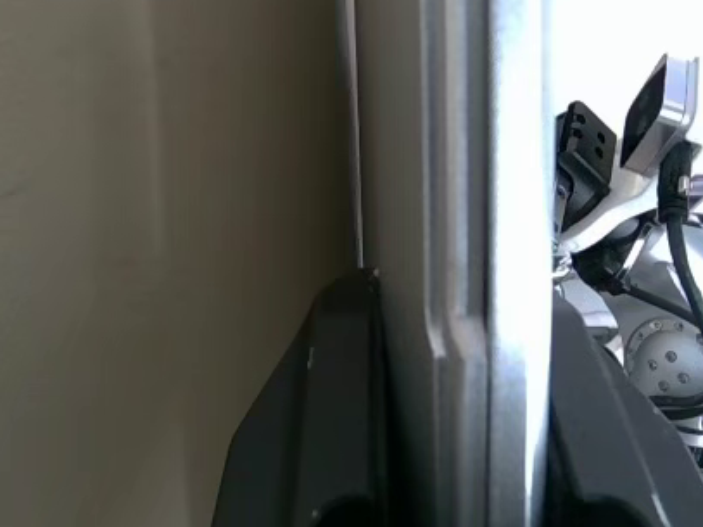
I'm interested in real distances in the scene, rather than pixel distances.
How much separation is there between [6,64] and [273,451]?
64 mm

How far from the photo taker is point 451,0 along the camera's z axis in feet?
0.182

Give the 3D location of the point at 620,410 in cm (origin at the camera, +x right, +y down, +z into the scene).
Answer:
(2.7, 1.4, 6.8)

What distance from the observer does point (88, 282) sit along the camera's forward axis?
0.097 m

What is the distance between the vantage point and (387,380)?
0.241 feet

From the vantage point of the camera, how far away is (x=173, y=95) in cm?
10.5

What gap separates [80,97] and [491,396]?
72 mm

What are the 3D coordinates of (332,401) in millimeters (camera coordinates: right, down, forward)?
(-2, 13, 68)

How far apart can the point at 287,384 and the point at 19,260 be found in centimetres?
4.5

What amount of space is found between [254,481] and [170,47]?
0.230 ft

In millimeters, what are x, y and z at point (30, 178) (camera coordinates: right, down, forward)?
(-44, -12, 92)

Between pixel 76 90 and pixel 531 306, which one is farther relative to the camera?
pixel 76 90

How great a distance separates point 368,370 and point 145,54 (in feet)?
0.205

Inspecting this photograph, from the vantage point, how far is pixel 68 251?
0.096 meters

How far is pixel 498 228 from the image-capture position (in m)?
0.057

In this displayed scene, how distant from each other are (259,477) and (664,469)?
0.122ft

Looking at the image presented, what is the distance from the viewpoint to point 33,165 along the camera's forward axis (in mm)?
92

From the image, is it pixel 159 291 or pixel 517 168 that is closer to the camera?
pixel 517 168

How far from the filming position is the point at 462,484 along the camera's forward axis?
0.061 metres

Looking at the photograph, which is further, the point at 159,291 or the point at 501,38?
the point at 159,291

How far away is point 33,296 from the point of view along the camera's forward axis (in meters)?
0.093
